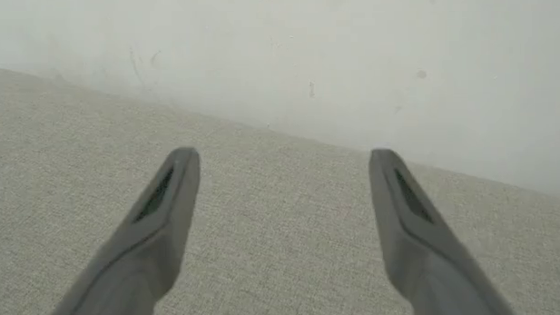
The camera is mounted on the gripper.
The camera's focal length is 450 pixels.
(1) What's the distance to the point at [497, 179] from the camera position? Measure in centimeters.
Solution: 51.2 centimeters
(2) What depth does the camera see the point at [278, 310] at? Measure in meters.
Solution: 0.259 meters
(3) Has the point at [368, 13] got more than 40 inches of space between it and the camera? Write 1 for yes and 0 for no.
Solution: 0
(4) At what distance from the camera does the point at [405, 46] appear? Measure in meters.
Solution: 0.472 meters
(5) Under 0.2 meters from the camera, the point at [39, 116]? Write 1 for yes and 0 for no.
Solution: 0
